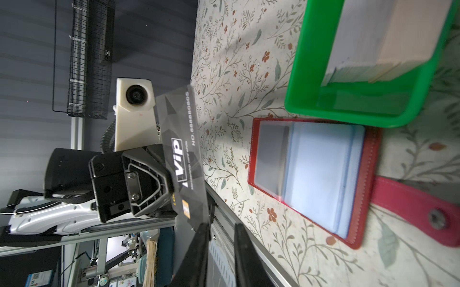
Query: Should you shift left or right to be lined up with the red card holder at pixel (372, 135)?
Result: Right.
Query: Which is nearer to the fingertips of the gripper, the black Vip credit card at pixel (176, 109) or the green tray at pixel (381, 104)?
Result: The black Vip credit card.
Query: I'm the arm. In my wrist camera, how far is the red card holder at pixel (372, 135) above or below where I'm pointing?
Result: 0.032 metres up.
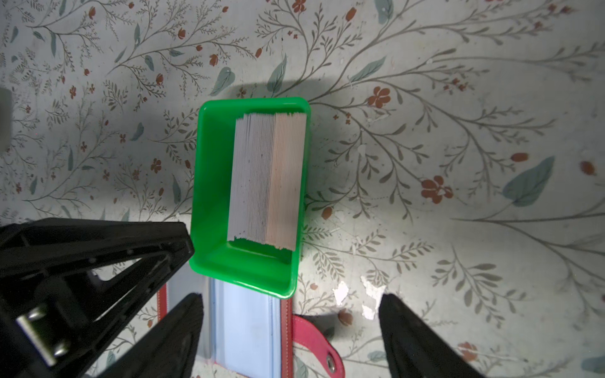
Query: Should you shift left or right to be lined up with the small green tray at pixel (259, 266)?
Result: Left.
